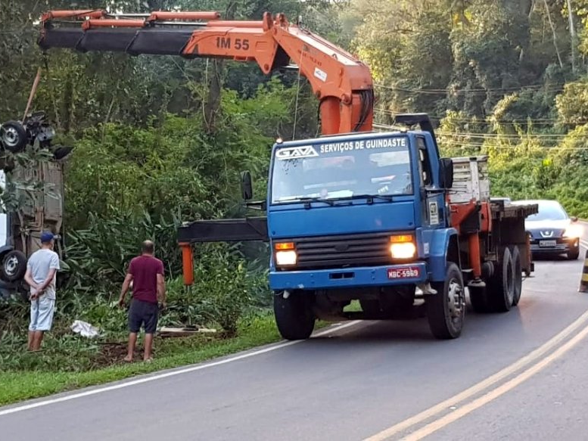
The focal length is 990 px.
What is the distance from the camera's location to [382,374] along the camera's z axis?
10.7 m

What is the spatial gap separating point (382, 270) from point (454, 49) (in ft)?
190

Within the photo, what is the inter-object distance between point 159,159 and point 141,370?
1320cm

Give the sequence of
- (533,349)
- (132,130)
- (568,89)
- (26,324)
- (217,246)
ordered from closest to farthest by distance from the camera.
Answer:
1. (533,349)
2. (26,324)
3. (217,246)
4. (132,130)
5. (568,89)

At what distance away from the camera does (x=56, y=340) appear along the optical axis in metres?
13.7

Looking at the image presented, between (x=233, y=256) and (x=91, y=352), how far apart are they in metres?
7.00

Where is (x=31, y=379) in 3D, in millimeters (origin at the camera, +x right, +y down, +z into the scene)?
(-2949, 1787, 10981)

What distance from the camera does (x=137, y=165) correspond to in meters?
24.1

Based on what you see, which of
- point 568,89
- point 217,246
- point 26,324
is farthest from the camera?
point 568,89

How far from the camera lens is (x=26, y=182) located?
15.6 meters

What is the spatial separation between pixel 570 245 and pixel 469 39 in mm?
42786

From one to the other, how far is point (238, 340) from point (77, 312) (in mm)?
3557

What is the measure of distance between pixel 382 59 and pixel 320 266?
62.9m

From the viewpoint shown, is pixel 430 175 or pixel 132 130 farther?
pixel 132 130

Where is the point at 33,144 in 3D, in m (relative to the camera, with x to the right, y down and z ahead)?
(-4.15, -1.21, 15.61)

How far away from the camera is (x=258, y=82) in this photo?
38.6 meters

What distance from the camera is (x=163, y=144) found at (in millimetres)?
25534

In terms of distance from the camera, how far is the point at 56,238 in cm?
1715

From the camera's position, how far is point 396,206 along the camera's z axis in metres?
12.6

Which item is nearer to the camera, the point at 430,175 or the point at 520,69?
the point at 430,175

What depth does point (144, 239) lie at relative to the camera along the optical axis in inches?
744

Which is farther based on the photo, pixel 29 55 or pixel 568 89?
pixel 568 89

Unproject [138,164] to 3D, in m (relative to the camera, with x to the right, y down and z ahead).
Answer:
(-3.92, -1.41, 24.71)
